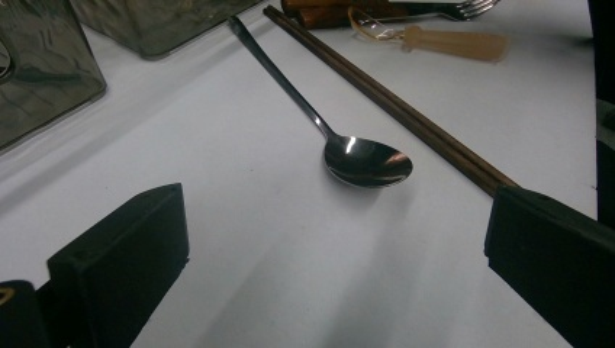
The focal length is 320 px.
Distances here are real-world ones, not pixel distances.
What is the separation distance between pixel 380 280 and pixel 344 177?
0.160ft

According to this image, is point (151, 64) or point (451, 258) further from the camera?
point (151, 64)

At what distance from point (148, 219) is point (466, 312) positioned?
0.128 m

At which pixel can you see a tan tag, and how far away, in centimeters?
(454, 44), 24.1 centimeters

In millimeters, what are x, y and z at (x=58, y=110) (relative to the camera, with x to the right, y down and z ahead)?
(-128, -33, 161)

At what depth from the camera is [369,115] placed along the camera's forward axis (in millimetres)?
196

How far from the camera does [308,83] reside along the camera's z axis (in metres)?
0.207

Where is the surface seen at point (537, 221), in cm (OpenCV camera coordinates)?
(5.2, 1.1, 7.0)

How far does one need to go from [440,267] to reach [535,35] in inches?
10.81

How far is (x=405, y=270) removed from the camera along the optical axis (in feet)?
0.453

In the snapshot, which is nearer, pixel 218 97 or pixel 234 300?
pixel 234 300

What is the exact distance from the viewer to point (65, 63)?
0.153 metres

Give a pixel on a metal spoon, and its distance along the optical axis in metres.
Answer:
(367,160), 0.156 metres

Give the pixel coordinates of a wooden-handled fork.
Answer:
(464, 6)

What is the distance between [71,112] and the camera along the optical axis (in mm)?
166

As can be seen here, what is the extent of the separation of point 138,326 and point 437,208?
0.141 m

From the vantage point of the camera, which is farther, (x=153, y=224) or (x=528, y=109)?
(x=528, y=109)

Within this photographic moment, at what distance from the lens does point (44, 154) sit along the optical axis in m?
0.150

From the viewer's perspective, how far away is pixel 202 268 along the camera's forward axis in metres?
0.127

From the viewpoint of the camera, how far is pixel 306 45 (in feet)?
0.760
